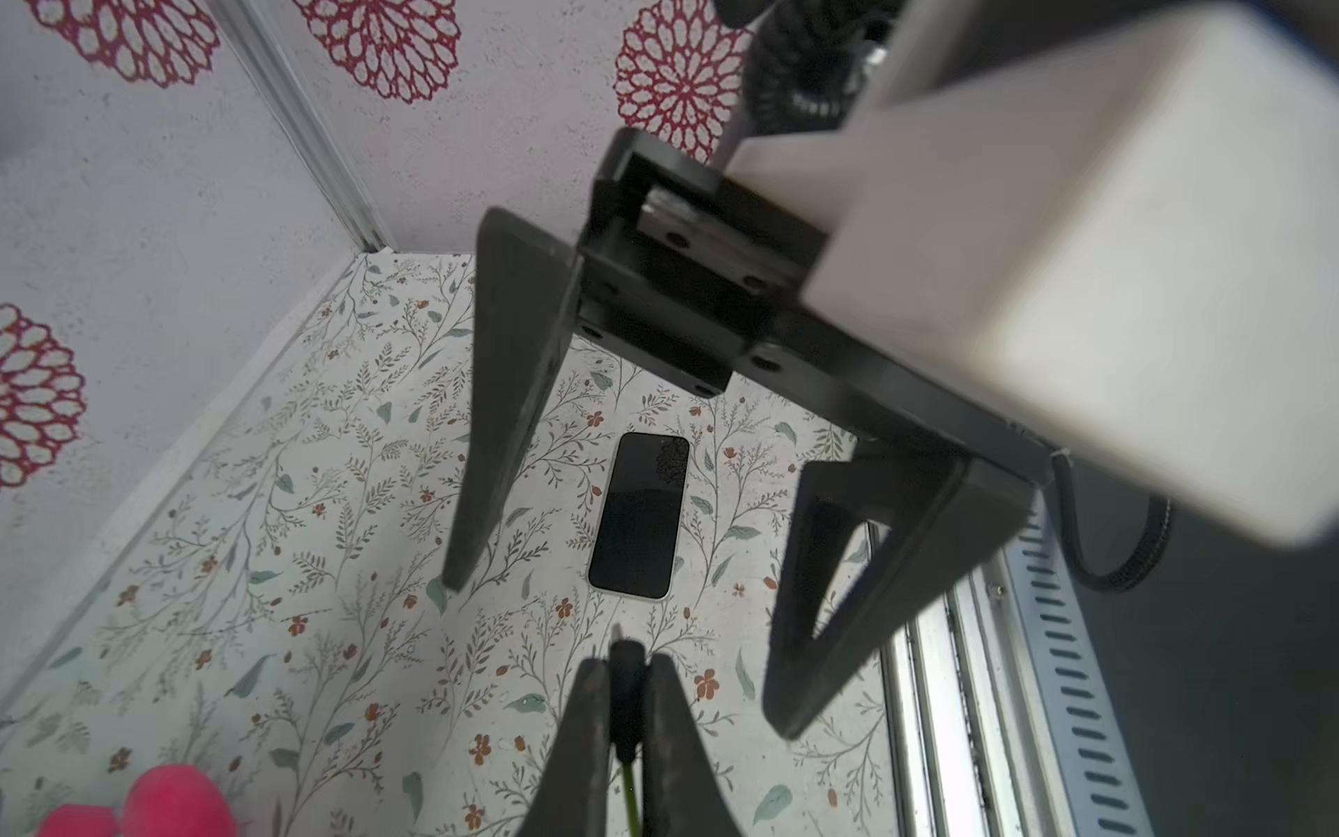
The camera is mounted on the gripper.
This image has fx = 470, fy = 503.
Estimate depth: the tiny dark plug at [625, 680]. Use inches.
3.4 inches
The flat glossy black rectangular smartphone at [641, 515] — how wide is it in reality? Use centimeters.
6.9 centimeters
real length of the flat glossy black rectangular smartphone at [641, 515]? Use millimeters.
145 millimeters
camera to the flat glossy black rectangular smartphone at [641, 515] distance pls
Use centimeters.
41.5 centimeters
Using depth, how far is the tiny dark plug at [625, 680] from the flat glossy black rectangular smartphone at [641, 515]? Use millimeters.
332 millimeters
